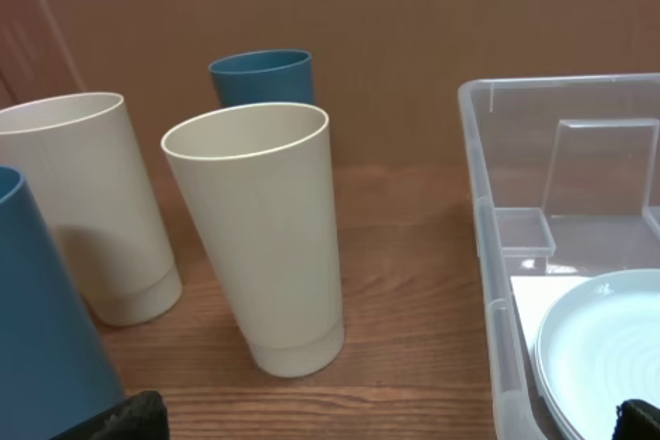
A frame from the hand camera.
Suppose I rotate this shot 90° counterclockwise to make it portrait. Will the blue cup at (x=30, y=373) sit higher or lower in the frame than the beige cup at (x=285, y=227)?
lower
Would the beige cup at (x=285, y=227) have a smaller row number than the blue cup at (x=30, y=373) in an image array where row 0 is the top?
yes
In the camera view, does sliding the blue cup at (x=30, y=373) away from the beige cup at (x=285, y=227) mean moving it left or right?
left
